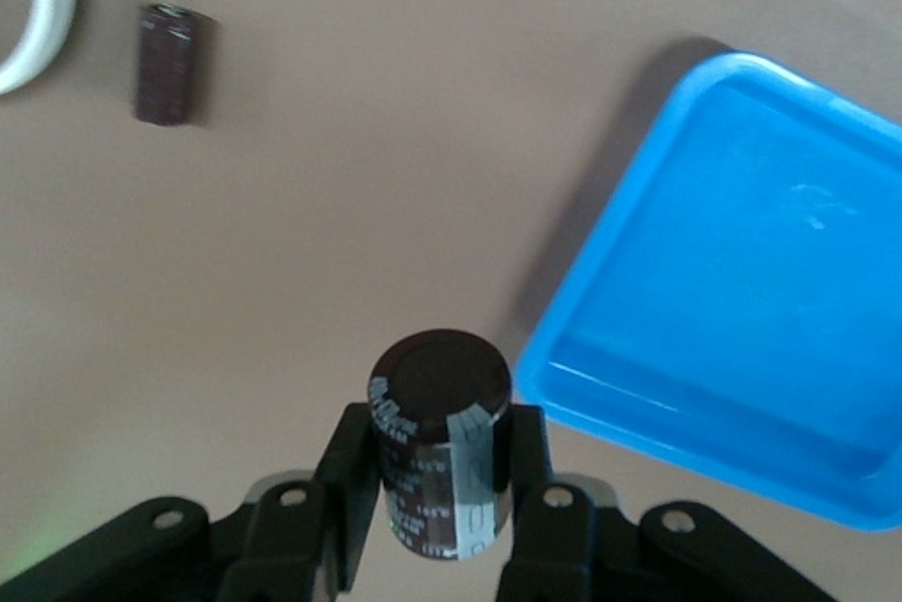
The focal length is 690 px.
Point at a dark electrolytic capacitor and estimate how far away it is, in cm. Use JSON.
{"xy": [439, 469], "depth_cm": 13.4}
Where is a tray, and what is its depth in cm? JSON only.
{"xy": [799, 292], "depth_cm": 45.6}
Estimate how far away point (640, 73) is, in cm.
40.0
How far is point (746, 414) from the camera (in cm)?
49.4
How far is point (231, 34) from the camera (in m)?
0.387
